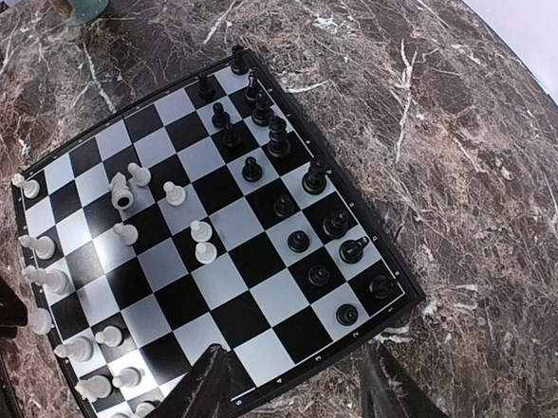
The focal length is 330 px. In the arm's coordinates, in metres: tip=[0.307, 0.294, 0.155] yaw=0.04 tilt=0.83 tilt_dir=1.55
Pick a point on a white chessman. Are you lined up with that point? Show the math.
White chessman: at (30, 187)
Going straight down, the gripper lands at: (284, 338)
Error right in the picture ~ -0.235 m
Error up in the picture ~ 0.105 m
Picture right, in the arm's axes = (cos(yaw), sin(yaw)) = (cos(0.04), sin(0.04)) = (0.999, 0.040)
Picture up, in the arm's axes = (-sin(yaw), cos(yaw)) = (-0.040, 0.999)
Move = error right * picture right + error up * picture up = -0.235 * (0.999, 0.040) + 0.105 * (-0.040, 0.999) = (-0.239, 0.095) m
Target = tip + move = (0.307, 0.294) + (-0.239, 0.095) = (0.068, 0.389) m
Distance to move = sqrt((-0.239)**2 + 0.095**2) = 0.257 m
Lined up (within 0.02 m)? 0.257 >= 0.02, so no
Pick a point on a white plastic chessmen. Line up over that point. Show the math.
White plastic chessmen: at (176, 193)
Going straight down, the gripper lands at: (284, 338)
Error right in the picture ~ -0.083 m
Error up in the picture ~ 0.101 m
Picture right, in the arm's axes = (cos(yaw), sin(yaw)) = (cos(0.04), sin(0.04)) = (0.999, 0.040)
Picture up, in the arm's axes = (-sin(yaw), cos(yaw)) = (-0.040, 0.999)
Move = error right * picture right + error up * picture up = -0.083 * (0.999, 0.040) + 0.101 * (-0.040, 0.999) = (-0.087, 0.098) m
Target = tip + move = (0.307, 0.294) + (-0.087, 0.098) = (0.220, 0.392) m
Distance to move = sqrt((-0.087)**2 + 0.098**2) = 0.131 m
Already lined up (within 0.02 m)? 0.131 >= 0.02, so no
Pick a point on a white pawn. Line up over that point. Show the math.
White pawn: at (142, 175)
Going straight down, the gripper lands at: (284, 338)
Error right in the picture ~ -0.114 m
Error up in the picture ~ 0.118 m
Picture right, in the arm's axes = (cos(yaw), sin(yaw)) = (cos(0.04), sin(0.04)) = (0.999, 0.040)
Picture up, in the arm's axes = (-sin(yaw), cos(yaw)) = (-0.040, 0.999)
Move = error right * picture right + error up * picture up = -0.114 * (0.999, 0.040) + 0.118 * (-0.040, 0.999) = (-0.119, 0.113) m
Target = tip + move = (0.307, 0.294) + (-0.119, 0.113) = (0.188, 0.407) m
Distance to move = sqrt((-0.119)**2 + 0.113**2) = 0.164 m
Already lined up (within 0.02 m)? 0.164 >= 0.02, so no
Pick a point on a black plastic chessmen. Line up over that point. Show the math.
Black plastic chessmen: at (351, 250)
Going straight down, the gripper lands at: (284, 338)
Error right in the picture ~ 0.045 m
Error up in the picture ~ 0.059 m
Picture right, in the arm's axes = (cos(yaw), sin(yaw)) = (cos(0.04), sin(0.04)) = (0.999, 0.040)
Picture up, in the arm's axes = (-sin(yaw), cos(yaw)) = (-0.040, 0.999)
Move = error right * picture right + error up * picture up = 0.045 * (0.999, 0.040) + 0.059 * (-0.040, 0.999) = (0.043, 0.061) m
Target = tip + move = (0.307, 0.294) + (0.043, 0.061) = (0.350, 0.355) m
Distance to move = sqrt(0.043**2 + 0.061**2) = 0.075 m
Already lined up (within 0.02 m)? 0.075 >= 0.02, so no
